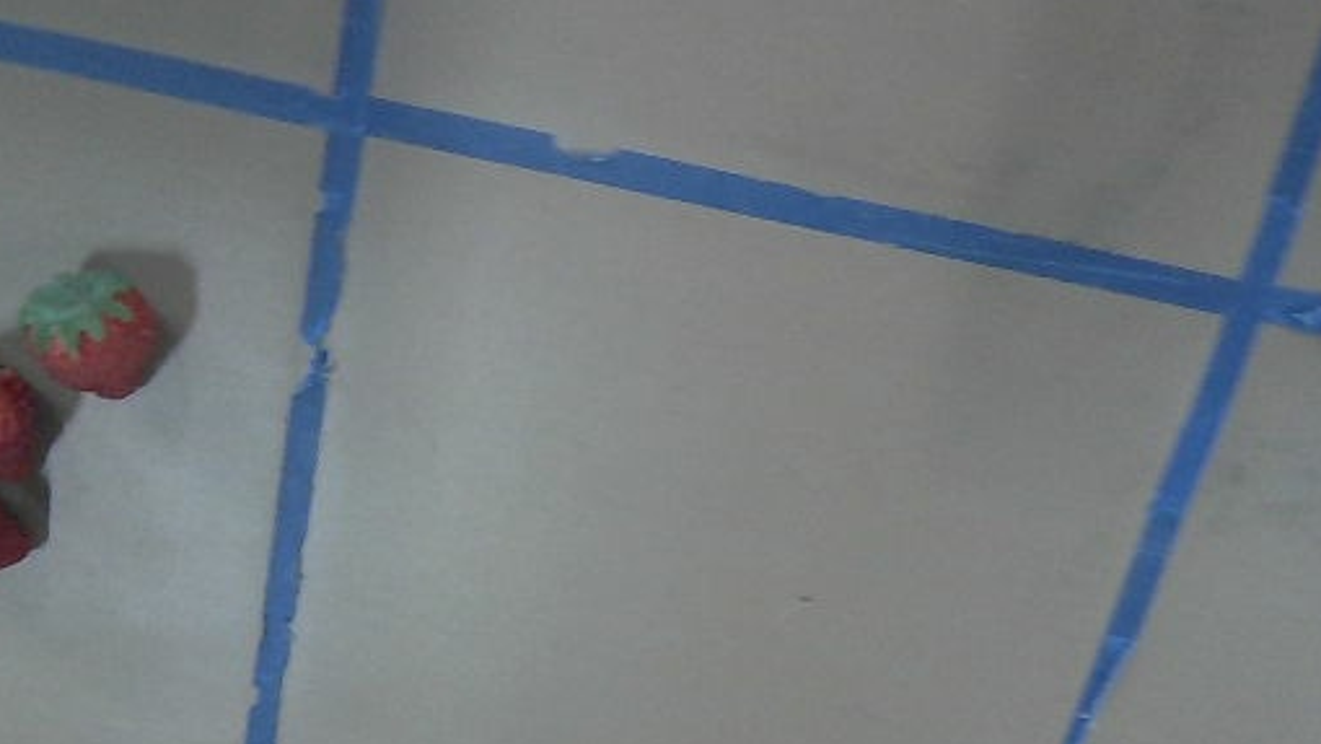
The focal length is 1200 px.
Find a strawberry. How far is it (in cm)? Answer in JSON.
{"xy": [89, 325], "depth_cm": 30.1}
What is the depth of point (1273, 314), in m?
0.319
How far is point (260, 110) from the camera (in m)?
0.311
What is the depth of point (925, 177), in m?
0.311
